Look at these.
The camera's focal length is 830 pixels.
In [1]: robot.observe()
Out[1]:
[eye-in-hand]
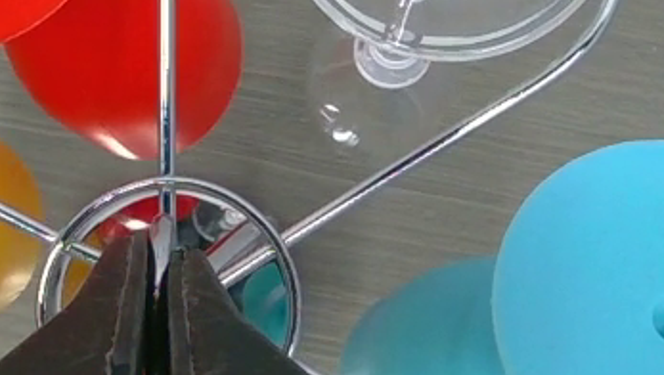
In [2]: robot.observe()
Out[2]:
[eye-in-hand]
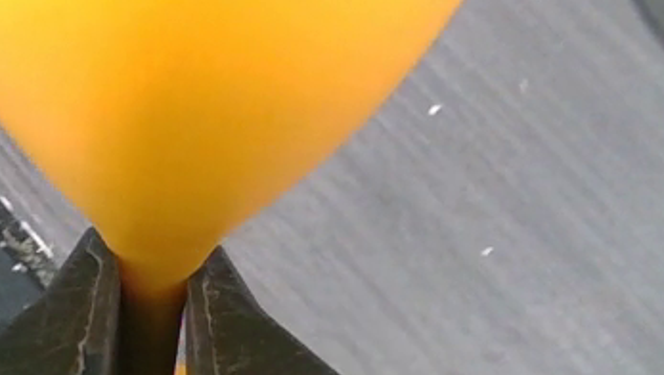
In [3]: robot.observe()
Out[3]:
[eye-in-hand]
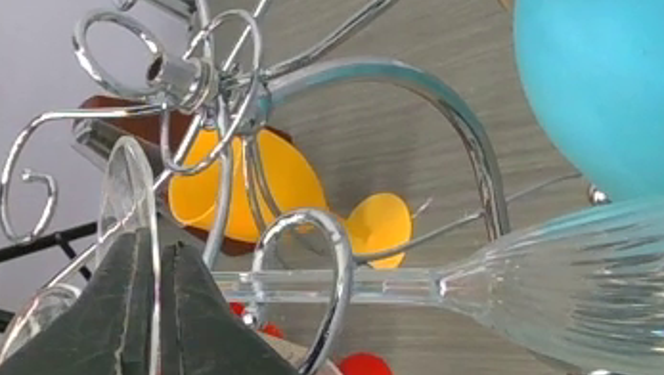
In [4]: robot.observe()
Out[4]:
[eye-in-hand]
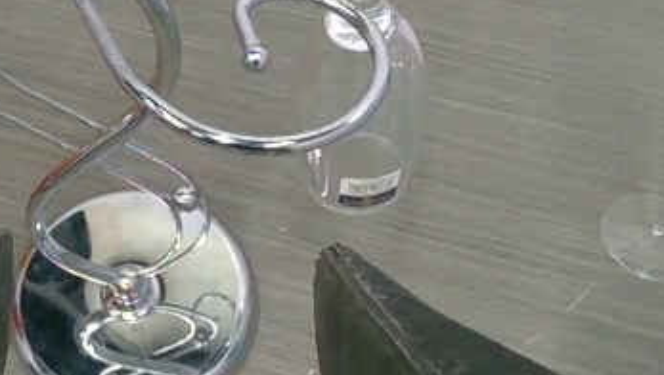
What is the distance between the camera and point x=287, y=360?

48.4 centimeters

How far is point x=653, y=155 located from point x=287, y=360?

27.8 centimeters

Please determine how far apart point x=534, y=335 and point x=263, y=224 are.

17.1 centimeters

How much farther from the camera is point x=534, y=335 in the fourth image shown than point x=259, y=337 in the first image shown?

41.4 centimeters

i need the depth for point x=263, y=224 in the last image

52.7 centimeters

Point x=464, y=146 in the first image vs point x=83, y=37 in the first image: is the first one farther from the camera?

yep

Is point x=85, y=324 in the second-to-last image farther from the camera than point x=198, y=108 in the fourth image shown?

nope

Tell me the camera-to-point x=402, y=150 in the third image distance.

67.7 centimeters

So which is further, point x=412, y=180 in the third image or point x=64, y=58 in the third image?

point x=64, y=58 in the third image

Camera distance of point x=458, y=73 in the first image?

54.5 centimeters

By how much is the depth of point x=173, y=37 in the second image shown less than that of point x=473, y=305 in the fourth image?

44.3 centimeters

